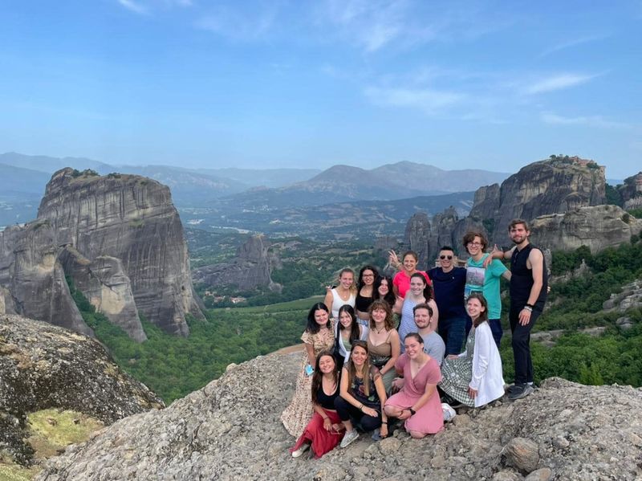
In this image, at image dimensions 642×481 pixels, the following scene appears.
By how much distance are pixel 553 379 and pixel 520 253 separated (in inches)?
120

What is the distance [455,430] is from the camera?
789 cm

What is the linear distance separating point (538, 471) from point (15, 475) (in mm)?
11169

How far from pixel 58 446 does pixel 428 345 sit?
10.5 m

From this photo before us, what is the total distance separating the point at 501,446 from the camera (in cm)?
727

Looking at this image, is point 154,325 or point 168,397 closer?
point 168,397

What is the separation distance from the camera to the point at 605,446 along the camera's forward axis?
19.9ft

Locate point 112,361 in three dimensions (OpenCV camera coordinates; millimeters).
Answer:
(-7466, 4344, 17047)

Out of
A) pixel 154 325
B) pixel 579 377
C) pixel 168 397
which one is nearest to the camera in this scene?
pixel 579 377

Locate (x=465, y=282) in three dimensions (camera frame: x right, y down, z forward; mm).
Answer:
(2653, 769, 8758)

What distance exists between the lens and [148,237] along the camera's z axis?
5556 cm

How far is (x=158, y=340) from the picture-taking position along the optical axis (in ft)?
164

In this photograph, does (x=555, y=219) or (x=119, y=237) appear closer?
(x=555, y=219)

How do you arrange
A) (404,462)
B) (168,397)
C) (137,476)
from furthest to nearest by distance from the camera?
1. (168,397)
2. (137,476)
3. (404,462)

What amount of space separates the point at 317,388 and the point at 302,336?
1.17 meters

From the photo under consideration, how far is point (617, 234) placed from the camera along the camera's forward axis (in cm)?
3856

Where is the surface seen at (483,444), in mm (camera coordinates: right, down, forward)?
(2544, 3192, 7445)

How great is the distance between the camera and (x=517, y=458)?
6.45 metres

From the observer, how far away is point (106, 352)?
683 inches

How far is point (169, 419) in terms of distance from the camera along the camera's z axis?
38.9 feet

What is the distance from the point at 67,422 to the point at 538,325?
28.0 metres

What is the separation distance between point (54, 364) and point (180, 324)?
42.2 m

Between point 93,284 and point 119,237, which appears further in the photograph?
point 119,237
